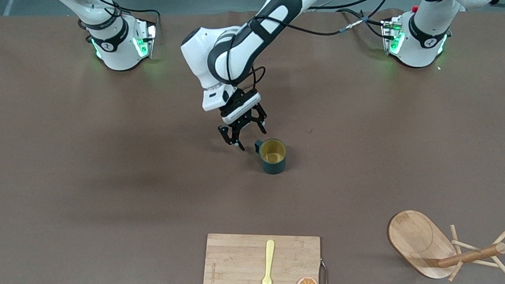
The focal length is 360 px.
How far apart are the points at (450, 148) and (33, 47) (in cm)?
151.8
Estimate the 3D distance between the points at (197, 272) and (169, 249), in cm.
11.2
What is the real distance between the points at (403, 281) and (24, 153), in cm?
124.8
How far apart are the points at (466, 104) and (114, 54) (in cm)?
120.6
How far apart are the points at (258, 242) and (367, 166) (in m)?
0.421
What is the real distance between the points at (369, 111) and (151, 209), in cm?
78.0
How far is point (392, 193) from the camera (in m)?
1.113
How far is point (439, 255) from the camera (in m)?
1.033
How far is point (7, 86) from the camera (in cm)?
127.7
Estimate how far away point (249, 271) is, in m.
1.024
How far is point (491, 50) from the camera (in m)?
1.302
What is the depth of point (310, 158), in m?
1.162
